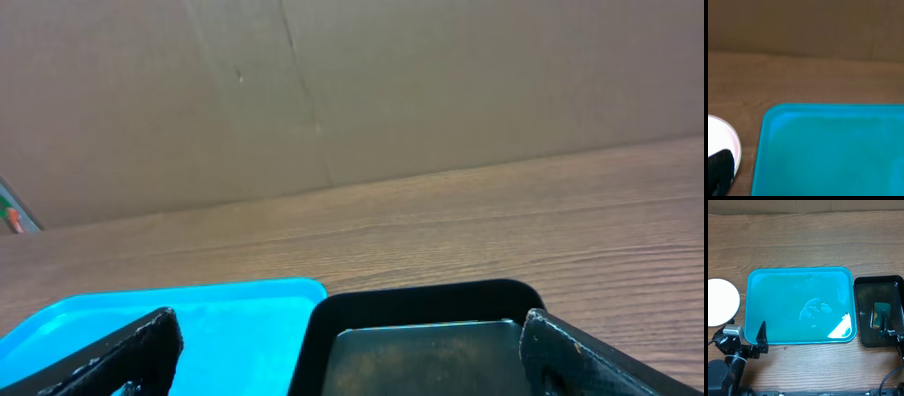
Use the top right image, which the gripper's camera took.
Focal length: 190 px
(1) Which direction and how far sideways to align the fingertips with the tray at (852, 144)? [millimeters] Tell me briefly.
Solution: That's 53mm to the right.
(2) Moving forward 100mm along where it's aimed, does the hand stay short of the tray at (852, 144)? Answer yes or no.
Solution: yes
